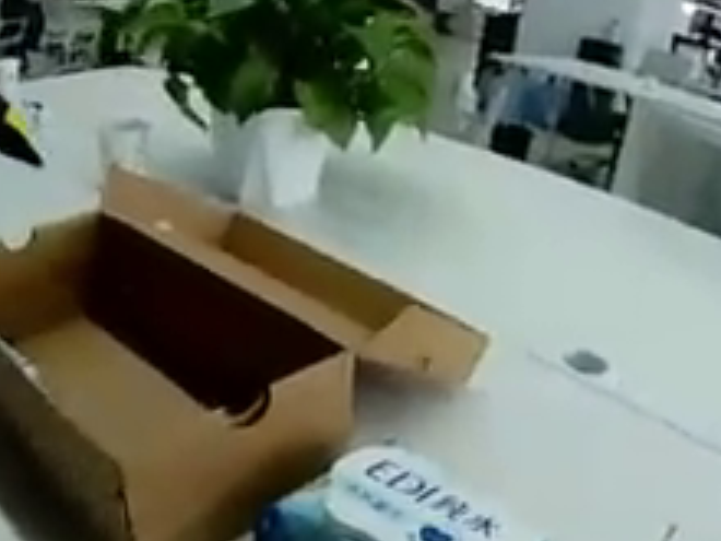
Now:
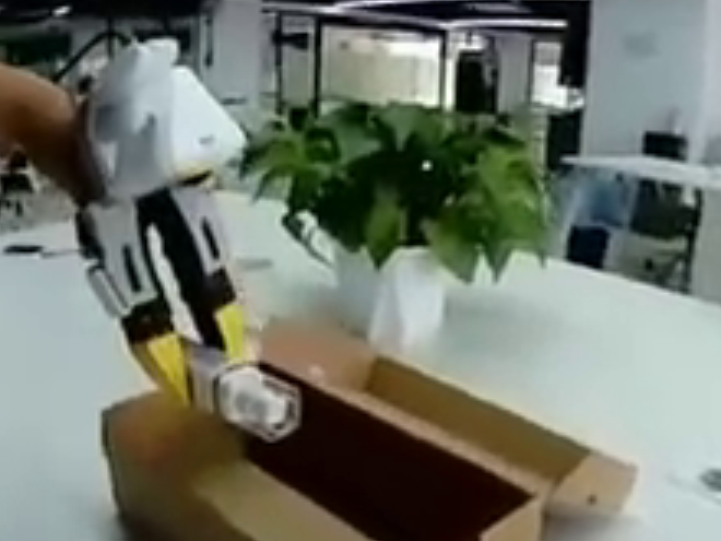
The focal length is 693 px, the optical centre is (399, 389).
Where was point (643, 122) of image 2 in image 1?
[581, 28]
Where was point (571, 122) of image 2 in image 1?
[508, 23]
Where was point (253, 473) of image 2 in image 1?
[87, 328]
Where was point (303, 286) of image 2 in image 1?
[181, 150]
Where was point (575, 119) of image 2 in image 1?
[512, 21]
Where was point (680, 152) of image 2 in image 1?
[614, 59]
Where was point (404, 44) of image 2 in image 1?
out of view
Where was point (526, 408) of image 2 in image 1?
[389, 277]
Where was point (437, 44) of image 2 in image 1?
out of view
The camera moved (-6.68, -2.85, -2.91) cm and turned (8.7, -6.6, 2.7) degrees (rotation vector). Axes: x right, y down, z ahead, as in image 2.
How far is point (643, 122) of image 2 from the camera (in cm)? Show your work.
In image 1: (581, 28)
Lens distortion: too large to triangulate
Estimated depth ≈ 520.7 cm
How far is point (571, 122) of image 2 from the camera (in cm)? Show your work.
In image 1: (508, 23)
Lens distortion: too large to triangulate
Estimated depth ≈ 567.4 cm
